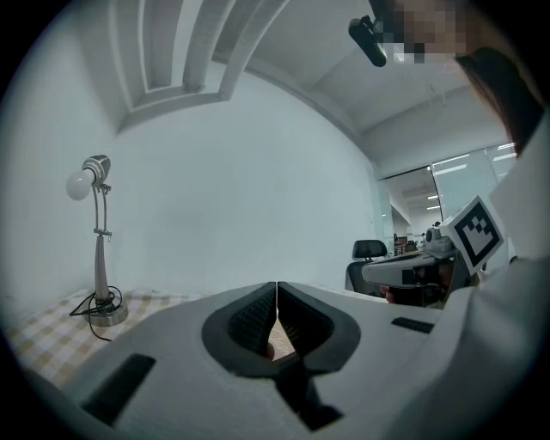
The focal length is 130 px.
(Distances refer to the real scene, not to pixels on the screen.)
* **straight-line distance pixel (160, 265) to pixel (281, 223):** 0.608 m
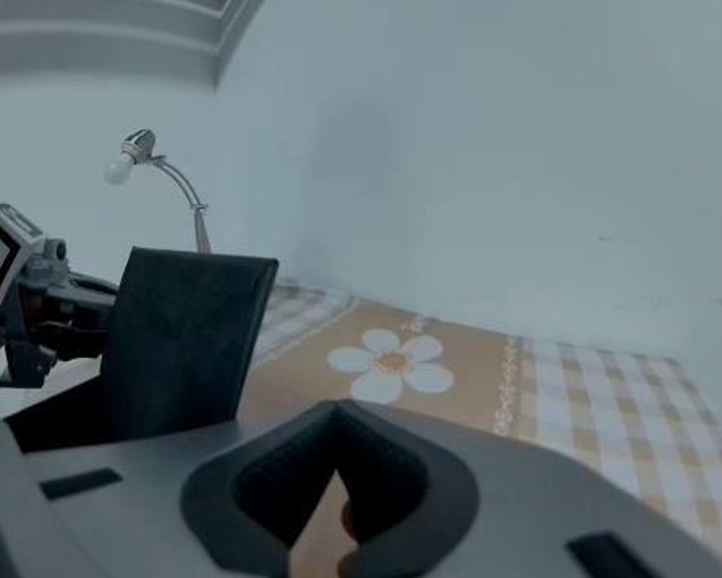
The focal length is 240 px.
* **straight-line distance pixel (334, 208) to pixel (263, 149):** 0.302 m
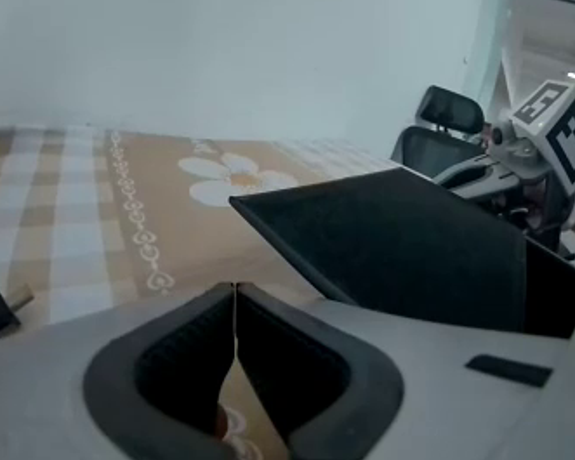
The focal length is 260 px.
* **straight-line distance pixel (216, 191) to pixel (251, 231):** 0.081 m
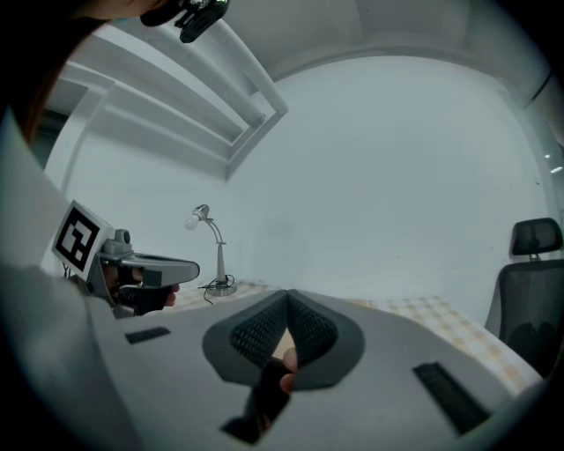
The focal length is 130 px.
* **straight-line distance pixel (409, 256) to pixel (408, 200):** 0.233 m
